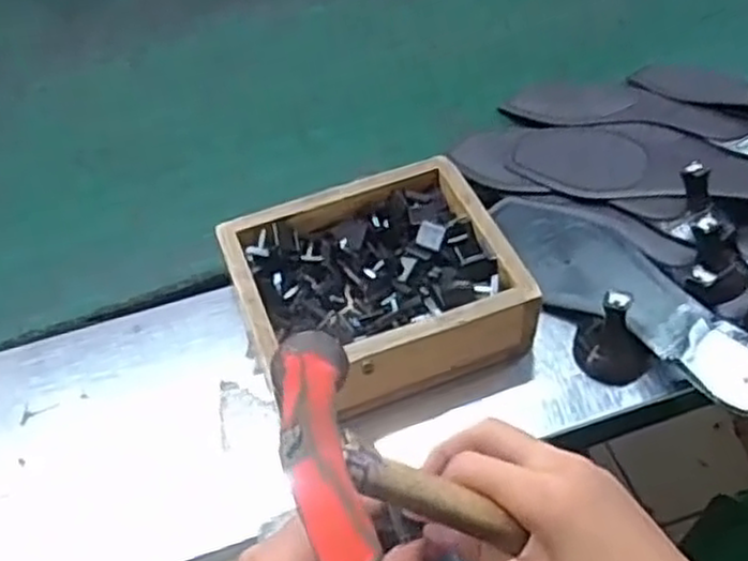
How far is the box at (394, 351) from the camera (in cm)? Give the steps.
Opposite edges: (253, 349), (523, 261)
Physical size ≈ 19.6 cm
Size in the image = sqrt((523 - 253)^2 + (349 - 261)^2) = 284 px
Focal length ≈ 800 px
Distance = focal length * physical size / size in the image = 800 * 19.6 / 284 = 55.2 cm
